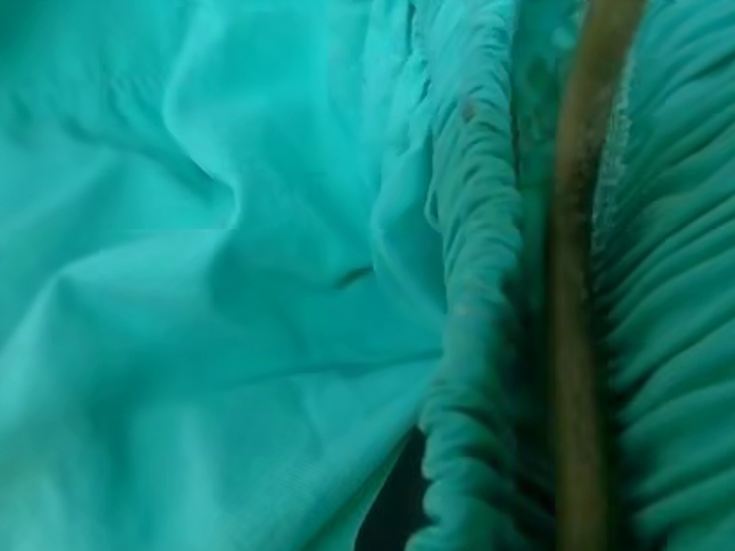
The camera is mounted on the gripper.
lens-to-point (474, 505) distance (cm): 6.5
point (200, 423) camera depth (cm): 10.9
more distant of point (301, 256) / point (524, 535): point (301, 256)
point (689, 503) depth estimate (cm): 6.2
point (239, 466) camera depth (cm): 10.6
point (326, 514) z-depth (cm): 9.9
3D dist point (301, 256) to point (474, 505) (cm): 6.0
